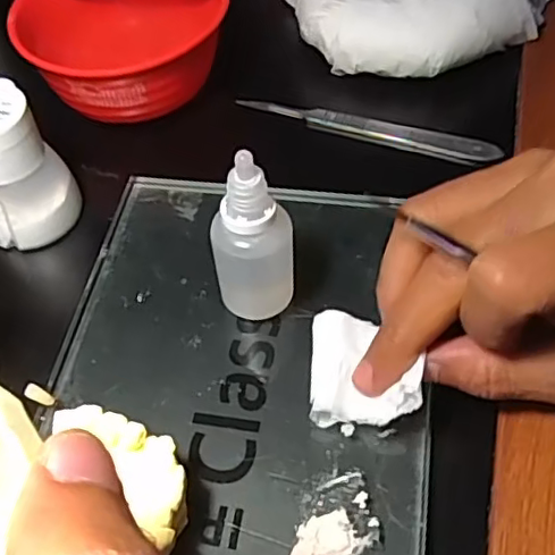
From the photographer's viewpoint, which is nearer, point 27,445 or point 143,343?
point 27,445

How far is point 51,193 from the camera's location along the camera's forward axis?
31.8 cm

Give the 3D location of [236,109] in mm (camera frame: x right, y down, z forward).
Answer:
(-24, -91, 375)

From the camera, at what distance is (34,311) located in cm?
33.7

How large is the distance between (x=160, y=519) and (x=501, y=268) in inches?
5.06

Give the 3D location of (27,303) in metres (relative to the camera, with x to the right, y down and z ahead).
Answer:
(-0.129, 0.014, 0.336)

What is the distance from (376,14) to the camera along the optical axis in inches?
14.19

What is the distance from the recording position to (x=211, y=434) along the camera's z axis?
0.251 meters

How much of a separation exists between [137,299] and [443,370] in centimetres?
13.0

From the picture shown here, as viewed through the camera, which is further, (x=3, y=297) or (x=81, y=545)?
(x=3, y=297)

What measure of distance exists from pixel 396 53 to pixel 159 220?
15.3 centimetres

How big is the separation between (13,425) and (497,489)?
0.187 m

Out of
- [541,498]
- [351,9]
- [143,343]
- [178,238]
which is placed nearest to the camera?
[541,498]

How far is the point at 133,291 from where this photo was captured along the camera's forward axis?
28.7 cm

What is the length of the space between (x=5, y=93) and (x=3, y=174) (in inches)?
1.35

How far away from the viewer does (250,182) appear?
0.229 metres

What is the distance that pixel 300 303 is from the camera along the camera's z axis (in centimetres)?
28.4

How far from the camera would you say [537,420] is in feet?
0.821

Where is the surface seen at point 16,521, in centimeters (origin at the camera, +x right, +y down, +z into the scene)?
(-3.6, 3.4, 8.8)

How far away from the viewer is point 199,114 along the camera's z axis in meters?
0.378

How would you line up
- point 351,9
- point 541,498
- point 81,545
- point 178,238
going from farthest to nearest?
point 351,9 > point 178,238 > point 541,498 > point 81,545

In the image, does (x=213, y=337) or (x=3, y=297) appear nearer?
(x=213, y=337)

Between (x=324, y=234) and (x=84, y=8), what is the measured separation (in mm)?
194
